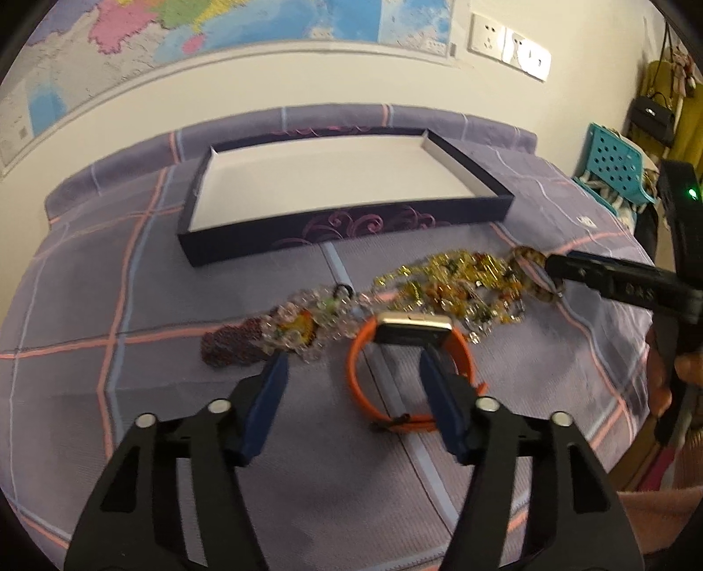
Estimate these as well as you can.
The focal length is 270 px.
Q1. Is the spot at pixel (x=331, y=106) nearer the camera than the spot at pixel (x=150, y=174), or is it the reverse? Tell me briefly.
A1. The spot at pixel (x=150, y=174) is the nearer one.

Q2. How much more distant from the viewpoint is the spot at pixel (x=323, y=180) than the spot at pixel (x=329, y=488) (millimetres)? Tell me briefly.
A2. The spot at pixel (x=323, y=180) is 164 mm farther back.

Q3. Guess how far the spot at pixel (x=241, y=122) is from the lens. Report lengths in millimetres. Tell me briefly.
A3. The spot at pixel (x=241, y=122) sits about 319 mm away.

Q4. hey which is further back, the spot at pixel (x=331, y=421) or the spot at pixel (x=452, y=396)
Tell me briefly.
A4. The spot at pixel (x=331, y=421).

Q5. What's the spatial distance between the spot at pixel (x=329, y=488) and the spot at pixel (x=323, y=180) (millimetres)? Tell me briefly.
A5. Looks like 259 mm.

